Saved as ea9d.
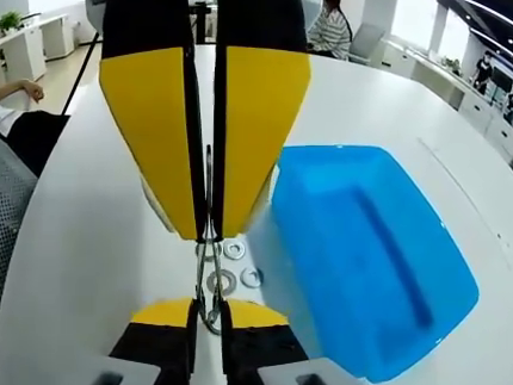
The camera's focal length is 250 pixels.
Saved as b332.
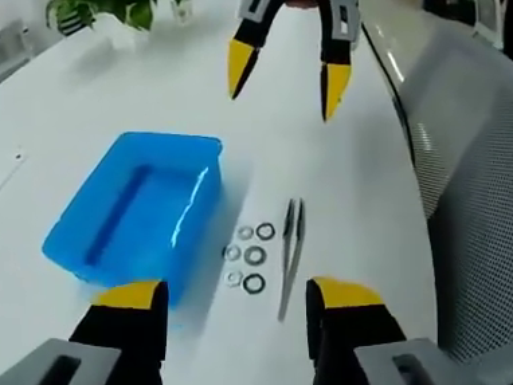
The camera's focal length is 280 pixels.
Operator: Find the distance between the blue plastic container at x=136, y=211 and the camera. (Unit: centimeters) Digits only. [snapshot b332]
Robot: 28.1
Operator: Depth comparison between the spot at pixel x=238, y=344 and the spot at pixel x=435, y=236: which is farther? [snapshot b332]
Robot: spot at pixel x=435, y=236
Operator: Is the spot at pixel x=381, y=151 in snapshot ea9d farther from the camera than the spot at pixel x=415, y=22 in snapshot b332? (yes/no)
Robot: No.
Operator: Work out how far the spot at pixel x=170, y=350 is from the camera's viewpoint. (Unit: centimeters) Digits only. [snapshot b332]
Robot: 19.1
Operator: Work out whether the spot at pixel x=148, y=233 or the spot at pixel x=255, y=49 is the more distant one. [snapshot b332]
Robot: spot at pixel x=148, y=233
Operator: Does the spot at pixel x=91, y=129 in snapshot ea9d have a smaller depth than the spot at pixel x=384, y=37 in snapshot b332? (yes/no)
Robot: Yes.
